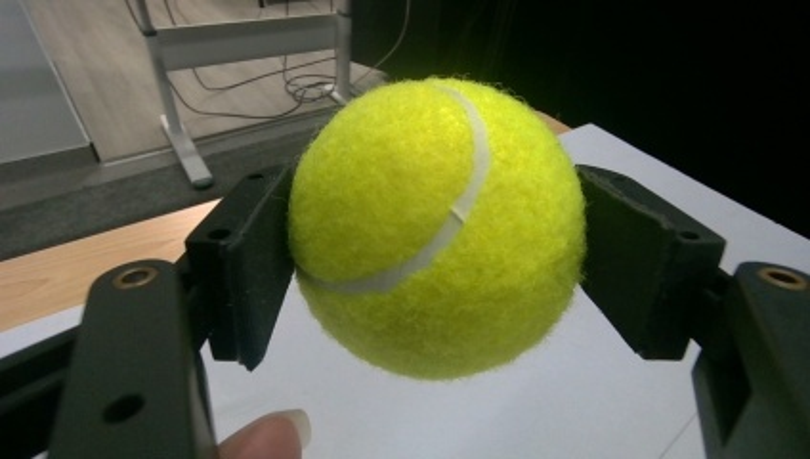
1. Give your best guess for how wide the yellow tennis ball is. In mm, please. Roughly is fine.
Roughly 68 mm.
2. Need depth of the yellow tennis ball from the camera. In mm, please. Roughly is fine.
Roughly 79 mm.
